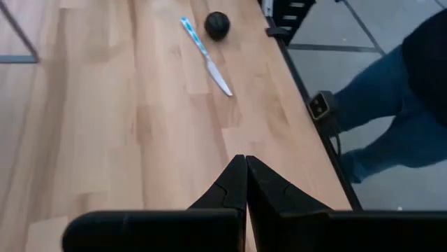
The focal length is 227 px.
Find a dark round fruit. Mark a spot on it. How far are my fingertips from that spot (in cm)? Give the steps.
Where the fingertips would meet: pixel (246, 167), depth ≈ 11.0 cm
Dark round fruit: pixel (217, 25), depth ≈ 48.5 cm
Ahead = object depth - fingertip depth = 48.5 - 11.0 = 37.5 cm
Right of the fingertips ≈ -2.7 cm
Down from the fingertips ≈ -23.9 cm
Distance = sqrt(ahead^2 + right^2 + down^2) = sqrt(37.5^2 + (-2.7)^2 + (-23.9)^2) = 44.6 cm
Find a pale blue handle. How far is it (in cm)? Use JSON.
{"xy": [206, 56], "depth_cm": 48.2}
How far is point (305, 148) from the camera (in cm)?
43.2
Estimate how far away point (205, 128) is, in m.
0.401
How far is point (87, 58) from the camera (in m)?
0.417
